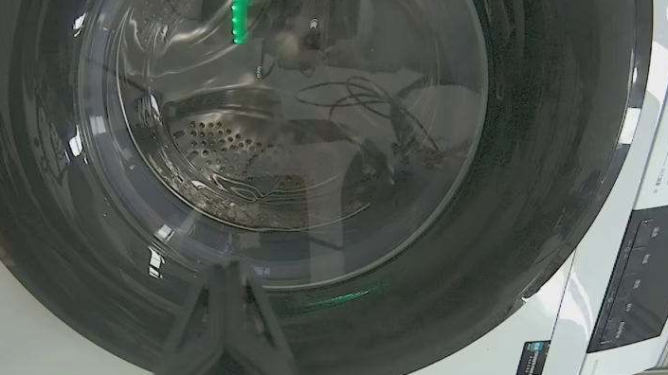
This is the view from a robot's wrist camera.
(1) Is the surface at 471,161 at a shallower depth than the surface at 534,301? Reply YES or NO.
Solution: YES
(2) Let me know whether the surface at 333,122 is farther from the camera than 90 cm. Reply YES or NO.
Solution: NO
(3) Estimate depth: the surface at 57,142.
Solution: roughly 28.7 cm
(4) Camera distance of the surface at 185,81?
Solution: roughly 33.0 cm
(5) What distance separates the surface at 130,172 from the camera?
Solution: roughly 34.8 cm
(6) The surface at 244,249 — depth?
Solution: roughly 37.9 cm
